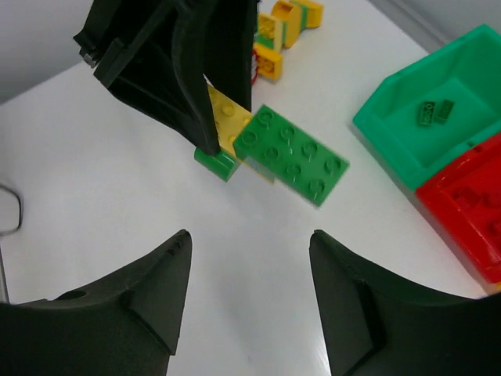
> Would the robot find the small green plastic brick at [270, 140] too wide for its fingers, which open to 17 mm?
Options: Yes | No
Yes
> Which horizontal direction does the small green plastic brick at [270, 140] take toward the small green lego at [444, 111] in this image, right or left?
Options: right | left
right
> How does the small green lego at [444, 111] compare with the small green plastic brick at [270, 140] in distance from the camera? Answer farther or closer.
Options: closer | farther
farther
